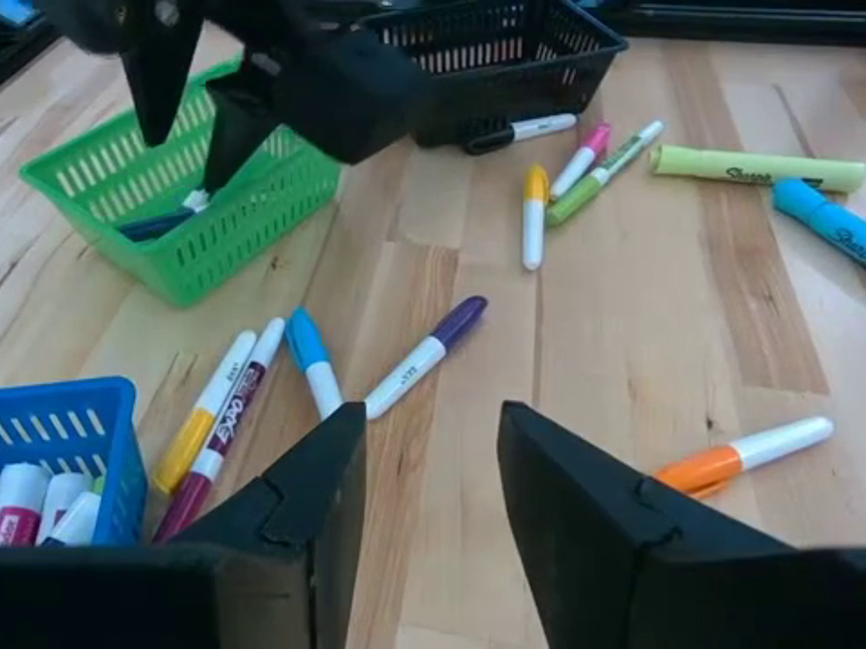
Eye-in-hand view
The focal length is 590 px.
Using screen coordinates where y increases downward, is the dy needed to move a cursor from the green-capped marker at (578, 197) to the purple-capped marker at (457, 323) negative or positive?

Positive

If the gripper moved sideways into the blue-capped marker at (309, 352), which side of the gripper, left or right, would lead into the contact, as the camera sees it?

Left

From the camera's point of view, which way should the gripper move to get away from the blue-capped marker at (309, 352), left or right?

Right

